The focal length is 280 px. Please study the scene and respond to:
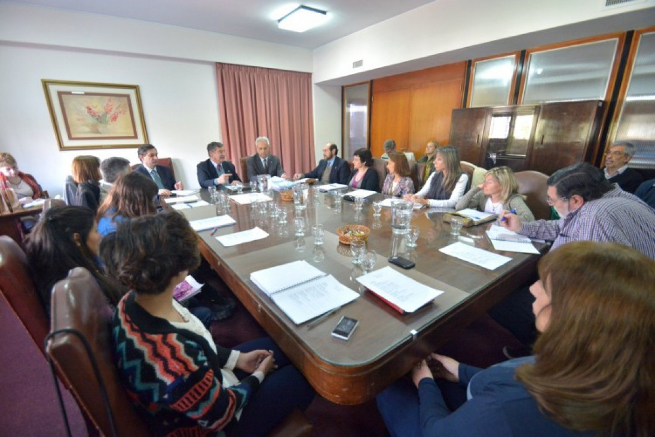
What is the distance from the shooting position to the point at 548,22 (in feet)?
9.12

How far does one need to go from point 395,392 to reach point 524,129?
3.73 m

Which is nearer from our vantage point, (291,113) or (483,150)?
(483,150)

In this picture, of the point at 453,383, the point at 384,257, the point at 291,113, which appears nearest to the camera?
the point at 453,383

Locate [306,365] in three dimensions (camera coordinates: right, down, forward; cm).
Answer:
(-6, 43, 81)

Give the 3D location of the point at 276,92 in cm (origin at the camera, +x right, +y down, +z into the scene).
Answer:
(-99, -243, 536)

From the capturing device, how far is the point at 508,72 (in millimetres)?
3730

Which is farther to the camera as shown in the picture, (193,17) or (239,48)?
(239,48)

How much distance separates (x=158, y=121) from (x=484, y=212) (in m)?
4.77

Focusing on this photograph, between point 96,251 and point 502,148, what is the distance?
167 inches

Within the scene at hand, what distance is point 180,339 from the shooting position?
0.72 metres

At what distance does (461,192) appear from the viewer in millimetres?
2533

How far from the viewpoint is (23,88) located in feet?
11.6

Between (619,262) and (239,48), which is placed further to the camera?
(239,48)

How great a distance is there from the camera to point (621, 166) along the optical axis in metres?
2.90

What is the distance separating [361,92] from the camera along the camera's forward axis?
5.80m

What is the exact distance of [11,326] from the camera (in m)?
2.11

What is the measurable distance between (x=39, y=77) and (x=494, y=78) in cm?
607

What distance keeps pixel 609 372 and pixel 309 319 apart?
2.26 ft

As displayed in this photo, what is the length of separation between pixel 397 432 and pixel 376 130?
542 centimetres

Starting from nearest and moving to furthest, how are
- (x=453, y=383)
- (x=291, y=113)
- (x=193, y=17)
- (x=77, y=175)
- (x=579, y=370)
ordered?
(x=579, y=370) < (x=453, y=383) < (x=77, y=175) < (x=193, y=17) < (x=291, y=113)

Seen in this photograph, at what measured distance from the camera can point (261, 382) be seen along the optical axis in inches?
38.0

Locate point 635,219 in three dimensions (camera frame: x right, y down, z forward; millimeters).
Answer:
(1462, 7, 1315)
